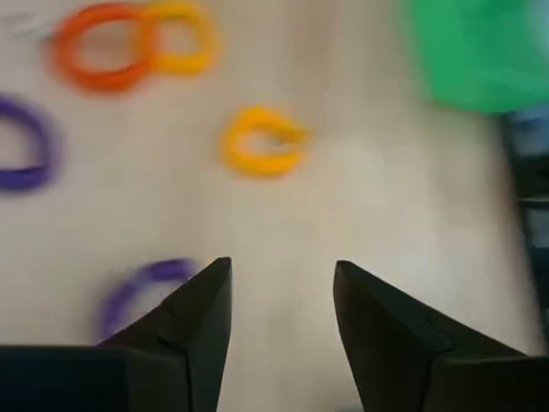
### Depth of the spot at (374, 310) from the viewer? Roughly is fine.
3 inches, roughly.

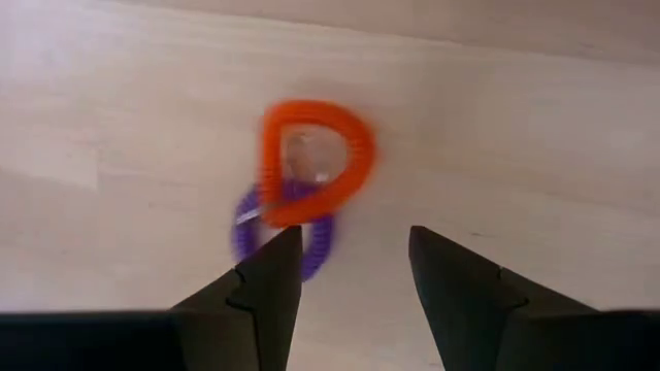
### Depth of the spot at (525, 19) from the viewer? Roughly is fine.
5 inches, roughly.

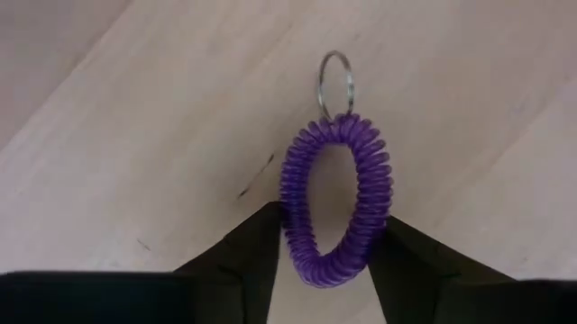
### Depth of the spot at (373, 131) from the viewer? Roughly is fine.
3 inches, roughly.

